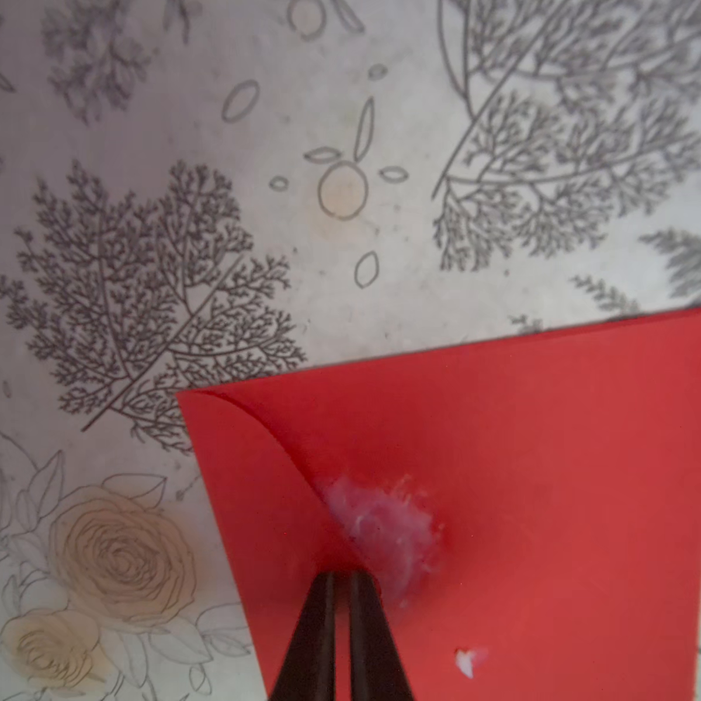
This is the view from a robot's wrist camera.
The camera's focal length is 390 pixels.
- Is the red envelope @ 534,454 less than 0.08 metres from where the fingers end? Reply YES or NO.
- YES
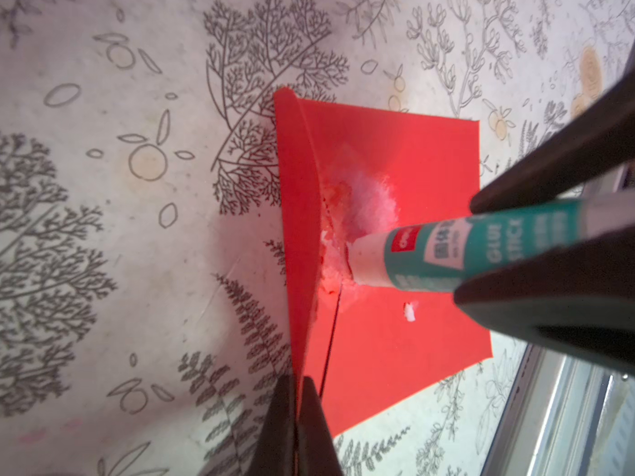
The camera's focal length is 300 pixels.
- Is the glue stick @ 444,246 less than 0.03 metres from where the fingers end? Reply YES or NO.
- NO
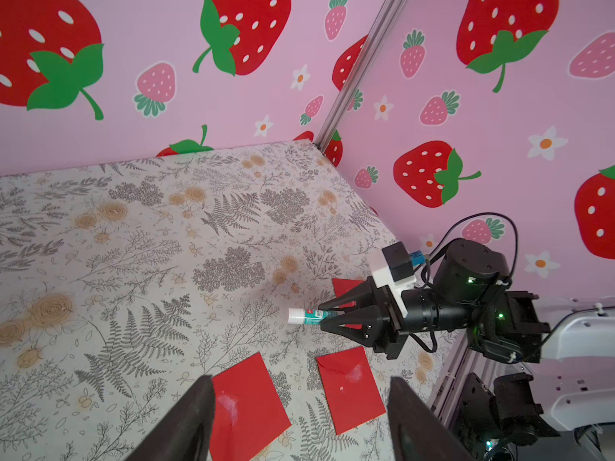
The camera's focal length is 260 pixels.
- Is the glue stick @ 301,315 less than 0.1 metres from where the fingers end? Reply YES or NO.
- NO
